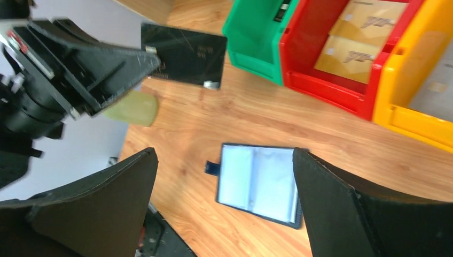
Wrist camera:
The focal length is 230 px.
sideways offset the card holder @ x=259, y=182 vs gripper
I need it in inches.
Right by 2 in.
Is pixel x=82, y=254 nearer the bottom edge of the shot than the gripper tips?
Yes.
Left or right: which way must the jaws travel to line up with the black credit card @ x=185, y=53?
Left.
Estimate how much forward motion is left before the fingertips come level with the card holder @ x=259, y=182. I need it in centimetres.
About 7 cm.
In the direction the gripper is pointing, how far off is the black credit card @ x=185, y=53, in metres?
About 0.12 m.
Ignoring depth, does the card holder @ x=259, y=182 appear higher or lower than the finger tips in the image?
Lower.
